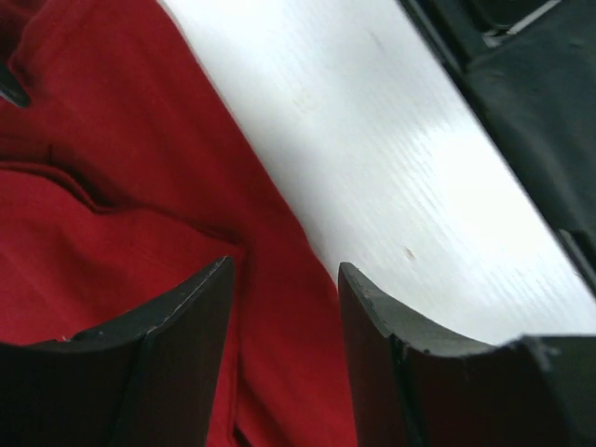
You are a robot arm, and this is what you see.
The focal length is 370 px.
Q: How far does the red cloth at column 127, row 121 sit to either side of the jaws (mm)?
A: 77 millimeters to the left
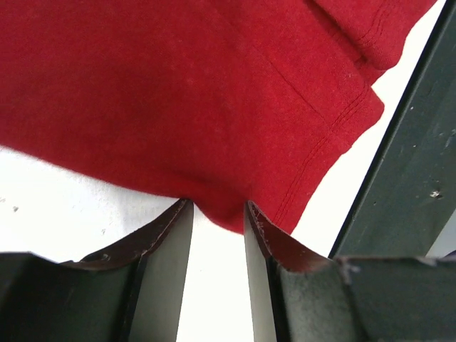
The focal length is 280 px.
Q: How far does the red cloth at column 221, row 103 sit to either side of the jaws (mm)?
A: 2 millimeters to the right
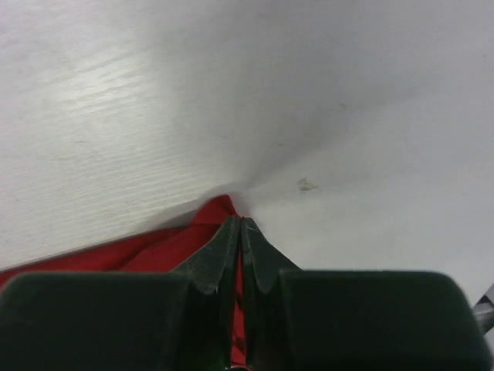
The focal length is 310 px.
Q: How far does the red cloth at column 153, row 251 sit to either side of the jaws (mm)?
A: 48 millimeters to the left
